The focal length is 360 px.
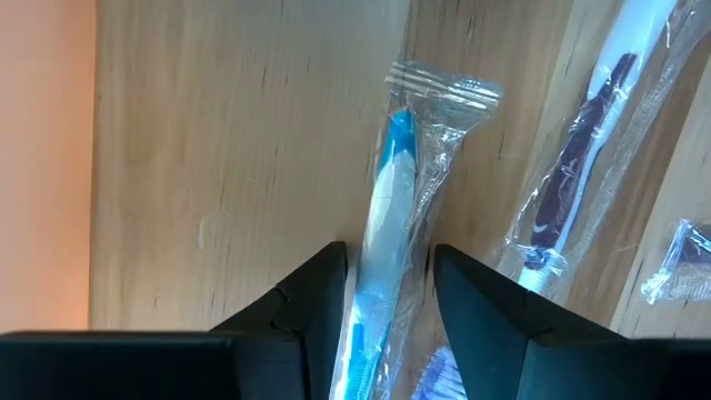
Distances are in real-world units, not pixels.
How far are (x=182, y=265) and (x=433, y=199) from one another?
0.070 meters

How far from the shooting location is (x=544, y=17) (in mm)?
84

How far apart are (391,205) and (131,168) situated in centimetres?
6.7

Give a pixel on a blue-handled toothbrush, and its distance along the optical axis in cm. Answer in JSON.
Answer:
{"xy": [382, 211], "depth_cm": 9.5}

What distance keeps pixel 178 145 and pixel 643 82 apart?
0.386 ft

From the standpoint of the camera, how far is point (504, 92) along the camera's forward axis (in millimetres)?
88

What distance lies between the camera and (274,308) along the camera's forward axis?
6.7cm

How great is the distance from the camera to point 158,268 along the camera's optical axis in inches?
3.81

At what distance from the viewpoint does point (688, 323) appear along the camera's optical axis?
10.5 cm

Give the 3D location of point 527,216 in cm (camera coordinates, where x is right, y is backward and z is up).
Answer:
(4.5, -9.5, -0.3)

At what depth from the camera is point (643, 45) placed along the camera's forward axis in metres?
0.088

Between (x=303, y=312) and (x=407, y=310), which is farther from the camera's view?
(x=407, y=310)

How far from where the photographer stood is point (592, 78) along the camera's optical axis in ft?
0.289

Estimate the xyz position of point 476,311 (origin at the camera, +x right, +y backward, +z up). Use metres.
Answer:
(0.025, -0.076, -0.023)

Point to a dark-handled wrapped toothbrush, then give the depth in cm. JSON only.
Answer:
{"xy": [578, 167], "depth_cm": 9.2}

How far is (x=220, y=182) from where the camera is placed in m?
0.092

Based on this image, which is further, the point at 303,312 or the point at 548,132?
the point at 548,132
